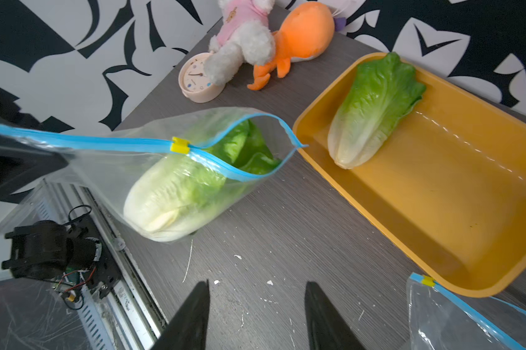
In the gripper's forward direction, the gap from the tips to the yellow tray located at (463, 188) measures 0.235 metres.
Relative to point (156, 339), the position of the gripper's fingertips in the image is higher.
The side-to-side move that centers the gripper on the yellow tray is 0.326 metres right.
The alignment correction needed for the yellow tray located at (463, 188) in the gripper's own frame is 0.326 metres right and 0.086 metres down.
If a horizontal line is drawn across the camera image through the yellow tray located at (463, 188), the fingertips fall below it.
